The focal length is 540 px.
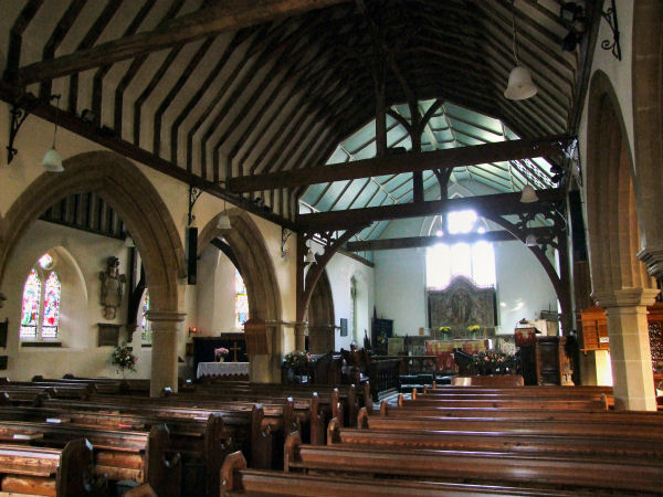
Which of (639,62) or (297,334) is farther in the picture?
(297,334)

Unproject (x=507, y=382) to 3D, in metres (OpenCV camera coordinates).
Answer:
(2.89, 2.20, 8.91)

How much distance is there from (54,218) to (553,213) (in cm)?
1142

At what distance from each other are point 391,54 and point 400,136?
5.86 meters

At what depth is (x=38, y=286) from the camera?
11867 millimetres

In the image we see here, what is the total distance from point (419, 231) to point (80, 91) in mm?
15502

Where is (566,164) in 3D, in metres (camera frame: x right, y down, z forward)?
(4.29, -1.54, 9.94)

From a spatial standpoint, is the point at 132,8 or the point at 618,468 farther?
the point at 132,8

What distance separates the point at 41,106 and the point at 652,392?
8206 millimetres

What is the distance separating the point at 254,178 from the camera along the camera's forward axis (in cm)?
998

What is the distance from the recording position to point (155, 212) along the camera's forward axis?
8898 millimetres

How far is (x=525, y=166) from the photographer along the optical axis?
1271cm

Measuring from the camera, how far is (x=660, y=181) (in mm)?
4398

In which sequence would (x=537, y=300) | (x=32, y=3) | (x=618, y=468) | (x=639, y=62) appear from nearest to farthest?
(x=618, y=468)
(x=639, y=62)
(x=32, y=3)
(x=537, y=300)

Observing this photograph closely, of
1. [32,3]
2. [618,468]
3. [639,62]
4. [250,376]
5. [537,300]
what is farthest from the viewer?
[537,300]

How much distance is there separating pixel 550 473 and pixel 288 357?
32.6 ft

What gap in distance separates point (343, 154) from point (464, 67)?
4.38 m

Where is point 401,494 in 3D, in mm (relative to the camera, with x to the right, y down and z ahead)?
(275, 965, 2137)

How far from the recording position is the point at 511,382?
8.88 metres

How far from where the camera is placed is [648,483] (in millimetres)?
2418

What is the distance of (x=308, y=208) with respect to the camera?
14.8 metres

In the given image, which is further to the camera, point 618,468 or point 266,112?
point 266,112

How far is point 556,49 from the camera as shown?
7.37 metres
